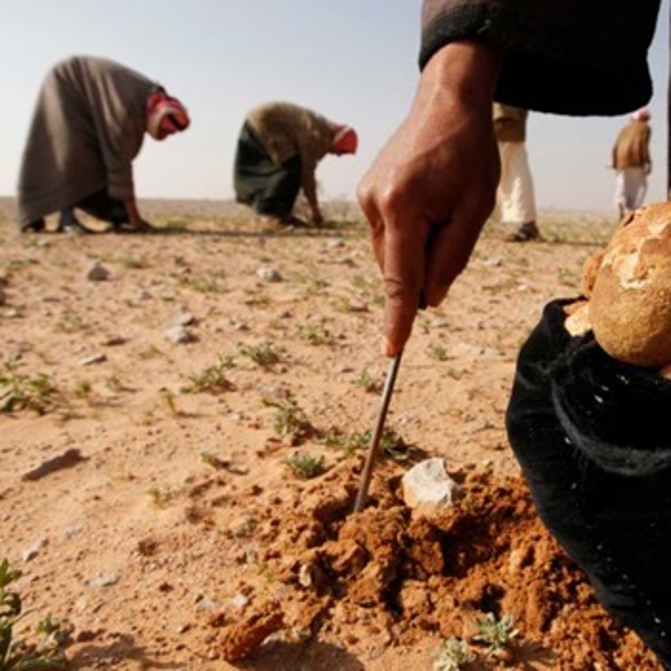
How far from the camera would you say the beige garment @ <83, 134> is? Report lengths in centimetres. Leave out the unit.
Answer:
456
Could you tell me the width of the beige garment @ <83, 134>? Report lengths in centimetres. Leave out the unit.
Answer:
59
